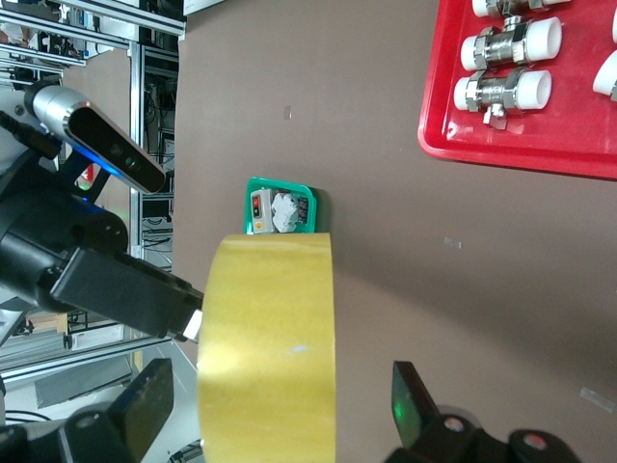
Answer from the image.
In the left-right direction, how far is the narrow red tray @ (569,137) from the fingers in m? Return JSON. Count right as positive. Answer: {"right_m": 0.309}
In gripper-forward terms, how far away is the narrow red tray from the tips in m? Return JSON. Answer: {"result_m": 0.273}
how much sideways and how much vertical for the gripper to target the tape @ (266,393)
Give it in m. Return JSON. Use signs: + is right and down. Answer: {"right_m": -0.015, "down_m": 0.039}
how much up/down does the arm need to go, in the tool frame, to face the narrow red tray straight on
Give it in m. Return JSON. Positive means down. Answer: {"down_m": -0.138}
